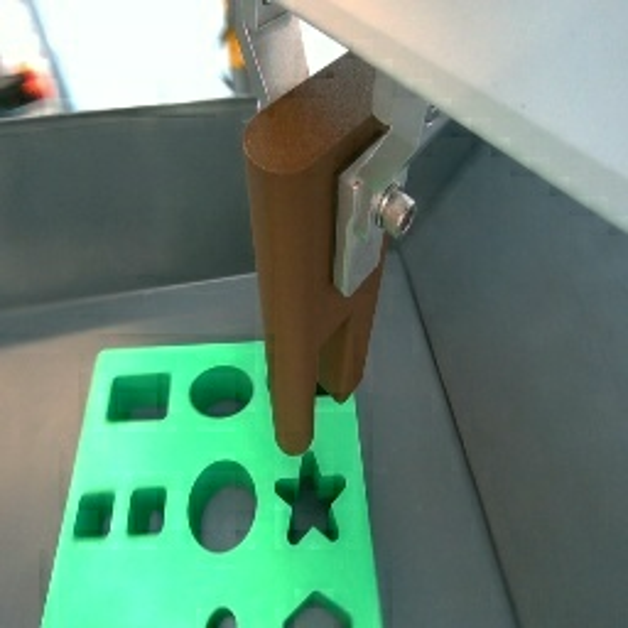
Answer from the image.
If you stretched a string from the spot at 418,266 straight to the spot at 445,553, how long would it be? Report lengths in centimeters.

Approximately 23.6 cm.

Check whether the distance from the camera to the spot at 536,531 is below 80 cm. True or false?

true

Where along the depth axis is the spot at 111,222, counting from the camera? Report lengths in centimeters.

Close to 39.3 cm.

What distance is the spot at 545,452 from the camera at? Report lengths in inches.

It's 12.4 in away.

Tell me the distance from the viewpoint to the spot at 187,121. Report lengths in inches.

It's about 14.2 in away.

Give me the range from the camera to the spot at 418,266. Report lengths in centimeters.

45.7 cm, roughly.

